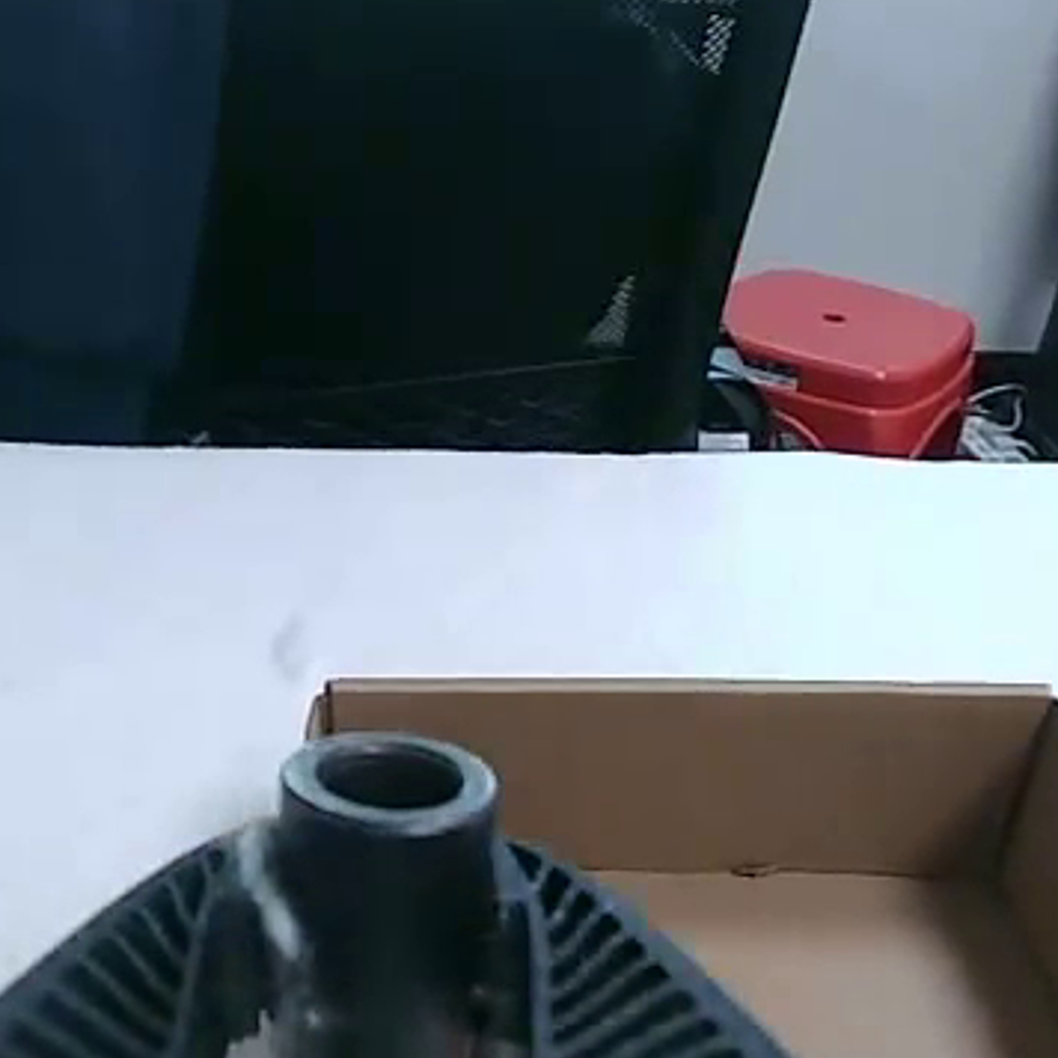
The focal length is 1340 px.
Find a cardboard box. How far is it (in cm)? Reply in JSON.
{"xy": [1035, 824], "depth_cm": 27.1}
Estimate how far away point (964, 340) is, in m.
1.24
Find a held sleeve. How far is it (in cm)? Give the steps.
Location: (381, 973)
Edge pixels: (273, 953), (492, 963)
Span in the image = √((492 - 273)² + (963 - 953)²) = 219 px
Actual span ≈ 2.0 cm
Distance = focal length · actual span / span in the image = 1340 · 2.0 / 219 = 12.2 cm
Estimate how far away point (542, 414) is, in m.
0.69
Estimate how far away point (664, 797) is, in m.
0.28
